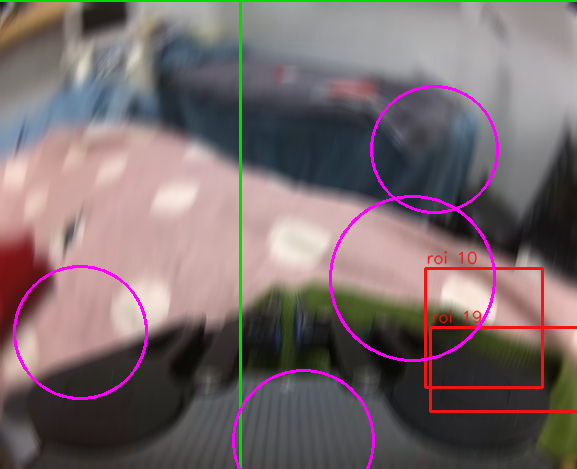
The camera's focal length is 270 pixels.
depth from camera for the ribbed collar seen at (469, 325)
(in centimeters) I'd say 17.6 cm.
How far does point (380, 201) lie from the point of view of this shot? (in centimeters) It's about 79.8 cm away.
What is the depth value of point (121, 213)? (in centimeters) About 35.1 cm.
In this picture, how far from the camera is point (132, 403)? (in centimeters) It's about 4.2 cm away.
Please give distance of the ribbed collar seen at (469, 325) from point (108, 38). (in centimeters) Approximately 142.0 cm.
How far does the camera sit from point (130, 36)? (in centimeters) Point (130, 36) sits about 76.8 cm away.
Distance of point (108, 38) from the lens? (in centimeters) Somewhere near 71.7 cm.
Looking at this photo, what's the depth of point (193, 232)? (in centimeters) Approximately 32.8 cm.
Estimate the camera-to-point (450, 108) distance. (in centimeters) Approximately 65.5 cm.
